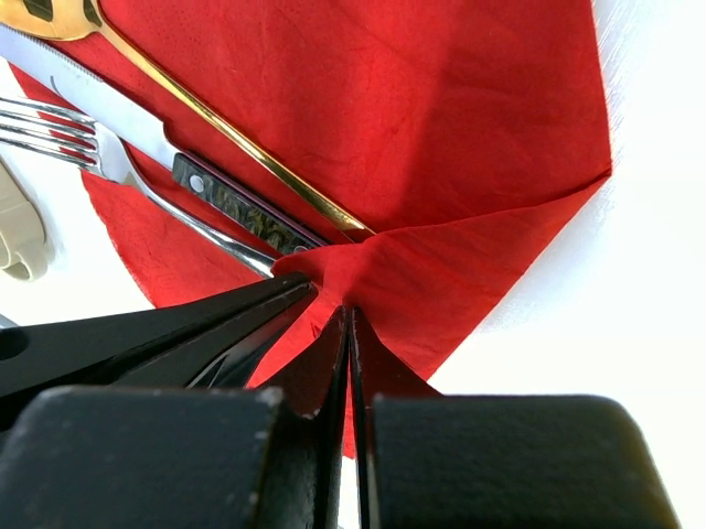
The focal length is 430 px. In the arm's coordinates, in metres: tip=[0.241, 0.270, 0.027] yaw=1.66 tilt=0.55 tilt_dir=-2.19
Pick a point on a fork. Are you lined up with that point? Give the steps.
Fork: pixel (79, 142)
Spot straight below the gripper: (360, 298)
Gap right in the image ≈ -0.122 m
Gap up in the image ≈ 0.045 m
Image right, in the arm's axes = (cos(yaw), sin(yaw)) = (cos(1.66), sin(1.66)) = (-0.089, 0.996)
Image up, in the arm's axes = (-sin(yaw), cos(yaw)) = (-0.996, -0.089)
Move = gap right · image right + gap up · image up = -0.122 · (-0.089, 0.996) + 0.045 · (-0.996, -0.089) = (-0.034, -0.126) m
Goal = tip + move = (0.241, 0.270) + (-0.034, -0.126) = (0.207, 0.144) m
Distance to move = √((-0.034)² + (-0.126)²) = 0.131 m
Lined up (within 0.02 m)? 0.131 ≥ 0.02, so no
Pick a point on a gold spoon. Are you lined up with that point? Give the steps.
Gold spoon: pixel (45, 19)
Spot straight below the gripper: (360, 298)
Gap right in the image ≈ -0.105 m
Gap up in the image ≈ 0.089 m
Image right, in the arm's axes = (cos(yaw), sin(yaw)) = (cos(1.66), sin(1.66)) = (-0.089, 0.996)
Image up, in the arm's axes = (-sin(yaw), cos(yaw)) = (-0.996, -0.089)
Move = gap right · image right + gap up · image up = -0.105 · (-0.089, 0.996) + 0.089 · (-0.996, -0.089) = (-0.079, -0.113) m
Goal = tip + move = (0.241, 0.270) + (-0.079, -0.113) = (0.162, 0.157) m
Distance to move = √((-0.079)² + (-0.113)²) = 0.138 m
Lined up (within 0.02 m)? 0.138 ≥ 0.02, so no
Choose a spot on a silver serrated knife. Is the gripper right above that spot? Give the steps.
Silver serrated knife: pixel (35, 57)
Spot straight below the gripper: (360, 298)
Gap right in the image ≈ -0.129 m
Gap up in the image ≈ 0.077 m
Image right, in the arm's axes = (cos(yaw), sin(yaw)) = (cos(1.66), sin(1.66)) = (-0.089, 0.996)
Image up, in the arm's axes = (-sin(yaw), cos(yaw)) = (-0.996, -0.089)
Move = gap right · image right + gap up · image up = -0.129 · (-0.089, 0.996) + 0.077 · (-0.996, -0.089) = (-0.065, -0.135) m
Goal = tip + move = (0.241, 0.270) + (-0.065, -0.135) = (0.176, 0.135) m
Distance to move = √((-0.065)² + (-0.135)²) = 0.150 m
Lined up (within 0.02 m)? 0.150 ≥ 0.02, so no
